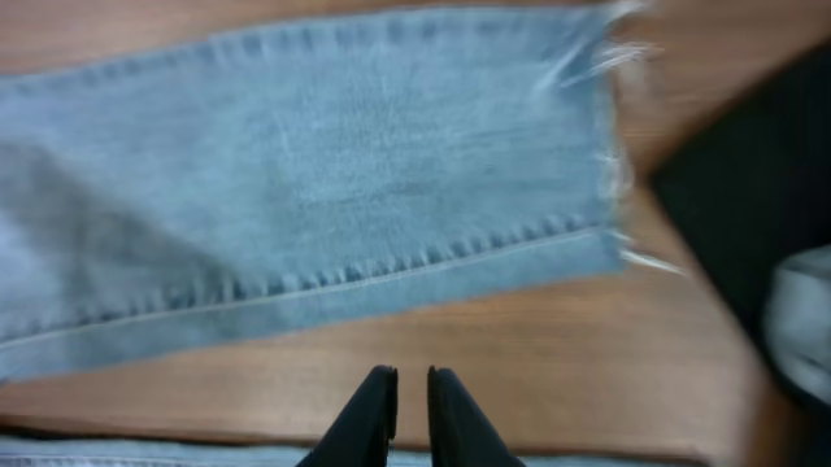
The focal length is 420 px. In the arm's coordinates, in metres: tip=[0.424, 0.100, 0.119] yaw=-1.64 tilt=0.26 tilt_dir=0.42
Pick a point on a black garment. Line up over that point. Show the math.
Black garment: at (752, 234)
Spot straight below the gripper: (444, 248)
Error right in the image: about 0.143 m
Error up in the image: about 0.015 m
Image right, in the arm's axes = (cos(yaw), sin(yaw)) = (cos(-1.64), sin(-1.64)) = (-0.069, -0.998)
Image up, in the arm's axes = (-sin(yaw), cos(yaw)) = (0.998, -0.069)
Move = error right * image right + error up * image up = 0.143 * (-0.069, -0.998) + 0.015 * (0.998, -0.069) = (0.005, -0.144) m
Target = tip + move = (0.424, 0.100) + (0.005, -0.144) = (0.429, -0.044) m
Length of the move = sqrt(0.005^2 + (-0.144)^2) = 0.144 m
Already lined up (within 0.02 m)? 0.144 >= 0.02, so no
